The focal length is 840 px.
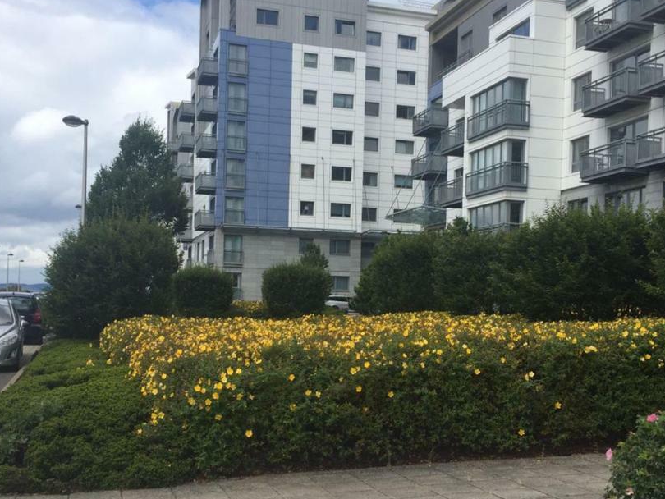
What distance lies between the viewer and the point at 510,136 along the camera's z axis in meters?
35.4

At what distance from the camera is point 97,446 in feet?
23.1

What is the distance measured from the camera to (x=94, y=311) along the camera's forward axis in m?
19.3

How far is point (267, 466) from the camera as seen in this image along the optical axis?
7.43 meters

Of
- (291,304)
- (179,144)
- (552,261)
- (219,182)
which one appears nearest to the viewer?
(552,261)

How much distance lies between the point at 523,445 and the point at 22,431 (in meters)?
4.64

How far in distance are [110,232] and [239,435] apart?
13.5m

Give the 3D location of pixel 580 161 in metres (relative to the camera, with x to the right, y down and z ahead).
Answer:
(9.55, -3.39, 32.04)

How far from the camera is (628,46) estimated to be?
30.6 metres

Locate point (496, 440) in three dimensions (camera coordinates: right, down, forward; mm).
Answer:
(1587, 1849, 7973)

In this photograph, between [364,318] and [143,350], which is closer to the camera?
[143,350]

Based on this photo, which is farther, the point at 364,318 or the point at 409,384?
the point at 364,318

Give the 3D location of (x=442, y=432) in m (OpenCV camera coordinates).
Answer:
(1.05, 1.75, 7.86)

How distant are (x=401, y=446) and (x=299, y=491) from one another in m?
1.39

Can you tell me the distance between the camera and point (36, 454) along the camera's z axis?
22.3 feet

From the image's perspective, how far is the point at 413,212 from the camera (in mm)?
45599

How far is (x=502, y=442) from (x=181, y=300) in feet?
57.3

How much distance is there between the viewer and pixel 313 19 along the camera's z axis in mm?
57025

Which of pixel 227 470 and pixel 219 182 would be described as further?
pixel 219 182

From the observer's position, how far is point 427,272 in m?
23.0

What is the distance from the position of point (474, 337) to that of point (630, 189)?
23207 mm

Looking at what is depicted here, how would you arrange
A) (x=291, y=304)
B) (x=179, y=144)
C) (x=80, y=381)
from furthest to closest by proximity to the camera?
(x=179, y=144) > (x=291, y=304) > (x=80, y=381)

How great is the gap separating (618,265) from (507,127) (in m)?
21.9
